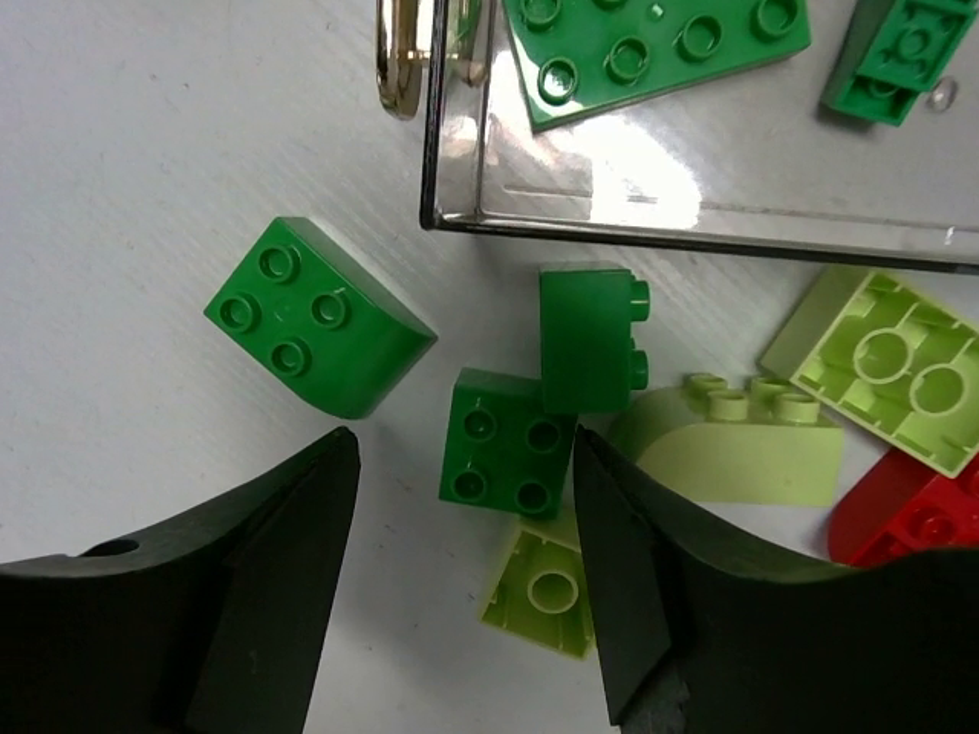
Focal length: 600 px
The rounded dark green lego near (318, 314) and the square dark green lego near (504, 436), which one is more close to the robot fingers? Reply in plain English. The square dark green lego is closer.
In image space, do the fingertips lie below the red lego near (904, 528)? No.
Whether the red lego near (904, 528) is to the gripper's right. yes
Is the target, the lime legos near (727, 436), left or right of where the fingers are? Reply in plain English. Right, no doubt.
